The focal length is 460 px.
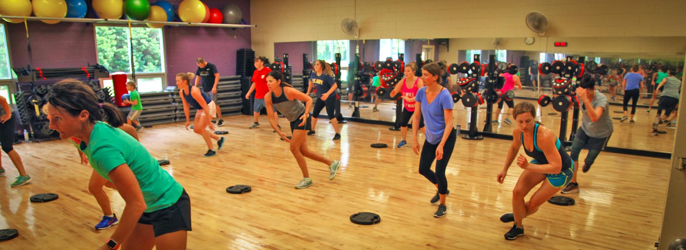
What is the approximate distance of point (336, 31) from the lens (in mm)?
9793

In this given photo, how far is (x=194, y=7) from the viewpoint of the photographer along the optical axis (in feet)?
31.0

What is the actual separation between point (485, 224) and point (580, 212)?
3.36 ft

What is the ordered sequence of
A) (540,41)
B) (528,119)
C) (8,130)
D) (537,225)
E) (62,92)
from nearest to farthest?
(62,92) < (528,119) < (537,225) < (8,130) < (540,41)

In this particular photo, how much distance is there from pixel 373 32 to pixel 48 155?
19.6 feet

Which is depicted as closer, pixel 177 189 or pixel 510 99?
pixel 177 189

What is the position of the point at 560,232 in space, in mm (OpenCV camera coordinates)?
(1782, 882, 3810)

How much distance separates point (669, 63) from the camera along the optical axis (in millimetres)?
6480

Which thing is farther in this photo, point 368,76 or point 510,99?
point 368,76

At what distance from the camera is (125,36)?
9342 mm

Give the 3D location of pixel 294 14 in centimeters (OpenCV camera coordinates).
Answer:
(-110, -250, 1051)

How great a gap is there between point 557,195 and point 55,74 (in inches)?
308

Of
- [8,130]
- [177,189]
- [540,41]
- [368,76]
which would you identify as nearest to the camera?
[177,189]

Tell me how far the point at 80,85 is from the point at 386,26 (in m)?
7.72

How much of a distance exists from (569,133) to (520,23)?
80.0 inches

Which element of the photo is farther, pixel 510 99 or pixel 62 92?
pixel 510 99

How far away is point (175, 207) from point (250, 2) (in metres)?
10.0

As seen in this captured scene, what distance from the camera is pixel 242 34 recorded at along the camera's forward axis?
11.4 m

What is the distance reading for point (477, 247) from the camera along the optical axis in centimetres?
350

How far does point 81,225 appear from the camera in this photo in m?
3.96

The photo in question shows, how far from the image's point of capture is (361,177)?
5472mm

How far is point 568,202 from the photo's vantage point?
14.8ft

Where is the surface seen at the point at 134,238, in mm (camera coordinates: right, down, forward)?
(-958, 524, 2127)
